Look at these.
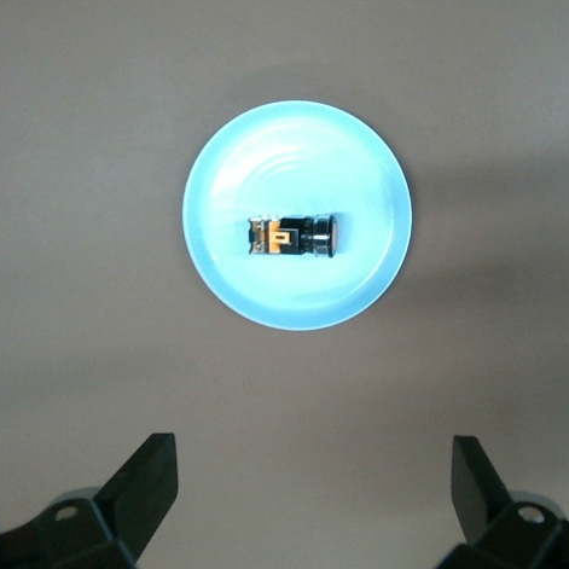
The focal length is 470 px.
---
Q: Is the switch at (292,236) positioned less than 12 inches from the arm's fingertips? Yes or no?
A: yes
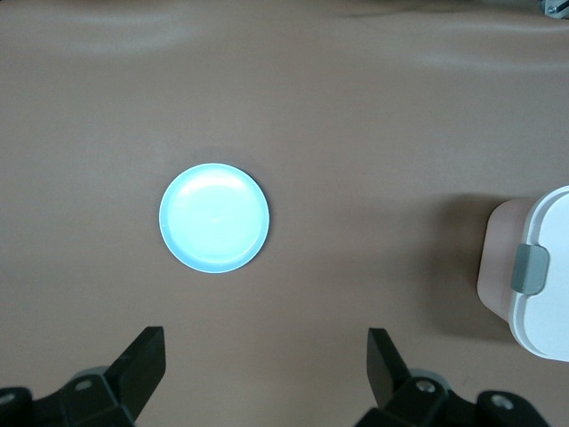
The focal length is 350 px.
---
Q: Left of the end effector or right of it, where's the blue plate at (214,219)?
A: left
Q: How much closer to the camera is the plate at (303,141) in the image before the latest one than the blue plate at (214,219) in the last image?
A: 8.4 inches
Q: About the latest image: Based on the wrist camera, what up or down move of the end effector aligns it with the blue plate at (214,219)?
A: 0.8 inches up
